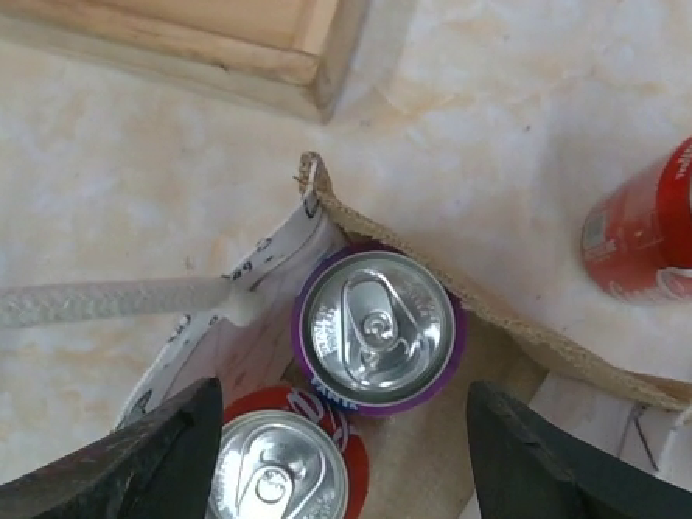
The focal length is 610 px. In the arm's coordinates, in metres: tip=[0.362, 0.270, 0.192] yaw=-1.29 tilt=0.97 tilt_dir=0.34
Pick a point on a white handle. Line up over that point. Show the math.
White handle: at (36, 314)
Going straight down, the gripper lands at: (361, 384)
Error right in the picture ≈ -0.073 m
Error up in the picture ≈ 0.018 m
Picture right, in the arm's axes = (cos(yaw), sin(yaw)) = (cos(-1.29), sin(-1.29)) = (0.277, -0.961)
Picture up, in the arm's axes = (-sin(yaw), cos(yaw)) = (0.961, 0.277)
Move = error right * picture right + error up * picture up = -0.073 * (0.277, -0.961) + 0.018 * (0.961, 0.277) = (-0.003, 0.075) m
Goal = tip + move = (0.362, 0.270) + (-0.003, 0.075) = (0.359, 0.345) m
Length of the move = sqrt((-0.003)^2 + 0.075^2) = 0.075 m
Lined up before moving (within 0.02 m)? 0.075 >= 0.02, so no
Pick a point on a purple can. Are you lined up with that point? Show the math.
Purple can: at (377, 330)
Going straight down, the gripper lands at: (361, 384)
Error right in the picture ≈ 0.006 m
Error up in the picture ≈ 0.019 m
Picture right, in the arm's axes = (cos(yaw), sin(yaw)) = (cos(-1.29), sin(-1.29)) = (0.277, -0.961)
Picture up, in the arm's axes = (-sin(yaw), cos(yaw)) = (0.961, 0.277)
Move = error right * picture right + error up * picture up = 0.006 * (0.277, -0.961) + 0.019 * (0.961, 0.277) = (0.020, -0.001) m
Goal = tip + move = (0.362, 0.270) + (0.020, -0.001) = (0.382, 0.269) m
Length of the move = sqrt(0.020^2 + (-0.001)^2) = 0.02002 m
Lined up (within 0.02 m)? 0.02002 >= 0.02, so no
